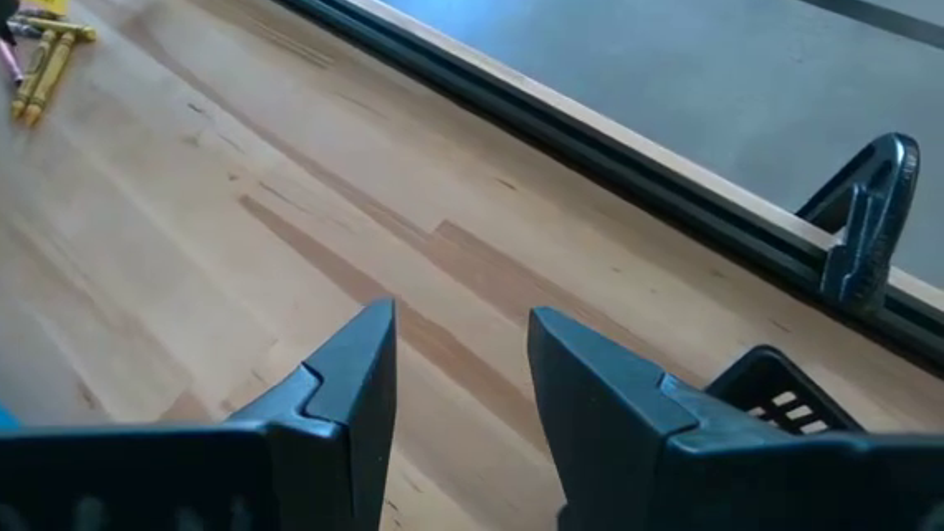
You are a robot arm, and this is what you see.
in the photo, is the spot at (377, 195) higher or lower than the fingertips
higher
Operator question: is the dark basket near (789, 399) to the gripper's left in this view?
nope
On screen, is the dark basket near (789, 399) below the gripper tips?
yep
